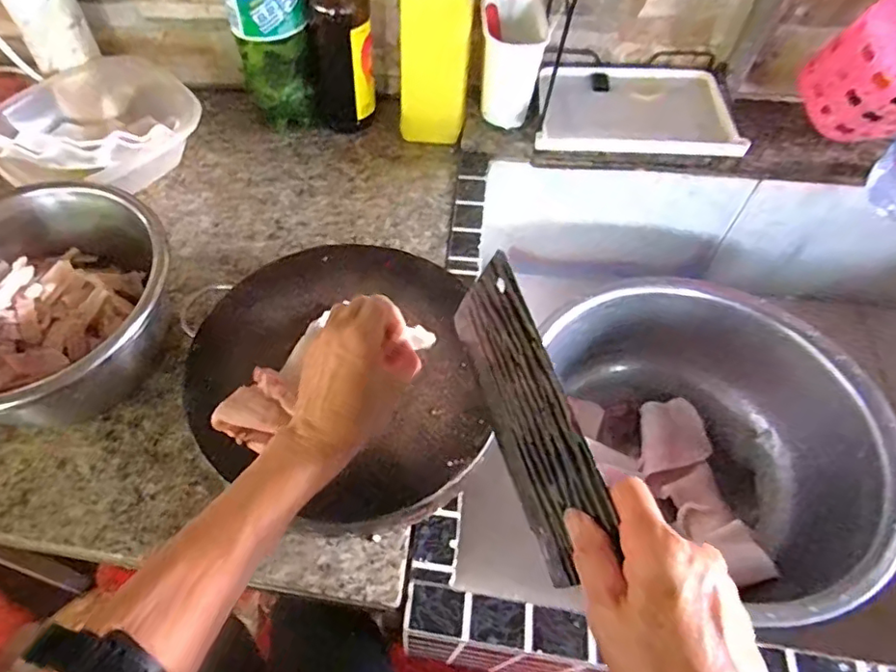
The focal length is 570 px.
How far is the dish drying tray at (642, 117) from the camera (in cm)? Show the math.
Edges: (535, 136), (750, 141)
Physical size ≈ 22.4 cm
Size in pixels = sqrt((750 - 535)^2 + (141 - 136)^2) = 215 px
Depth = focal length * physical size / size in pixels = 570 * 22.4 / 215 = 59.4 cm
